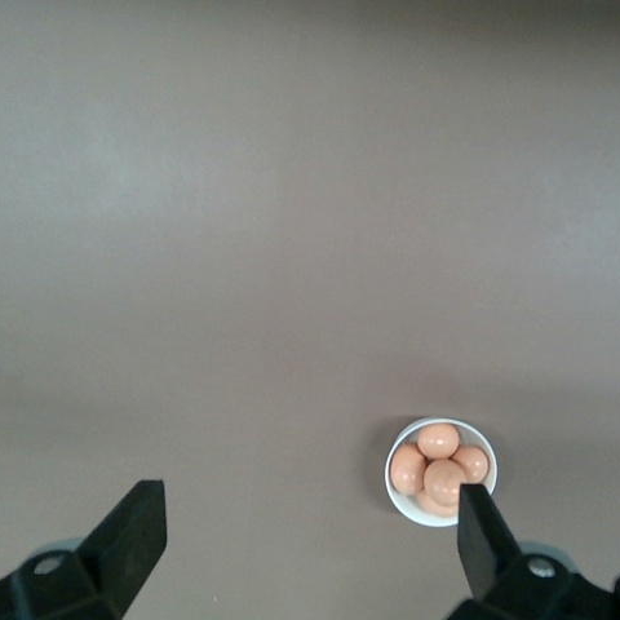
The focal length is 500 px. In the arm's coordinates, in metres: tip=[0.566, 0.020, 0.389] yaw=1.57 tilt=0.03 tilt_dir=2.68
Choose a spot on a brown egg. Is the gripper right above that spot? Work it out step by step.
Brown egg: at (439, 439)
Spot straight below the gripper: (330, 335)
Gap right in the image ~ 0.112 m
Gap up in the image ~ -0.105 m
Image right, in the arm's axes = (cos(yaw), sin(yaw)) = (cos(1.57), sin(1.57)) = (0.001, 1.000)
Image up, in the arm's axes = (-sin(yaw), cos(yaw)) = (-1.000, 0.001)
Move = gap right * image right + gap up * image up = 0.112 * (0.001, 1.000) + (-0.105) * (-1.000, 0.001) = (0.105, 0.112) m
Target = tip + move = (0.566, 0.020) + (0.105, 0.112) = (0.671, 0.132) m
Distance to move = sqrt(0.105**2 + 0.112**2) = 0.154 m
Lined up (within 0.02 m)? 0.154 >= 0.02, so no
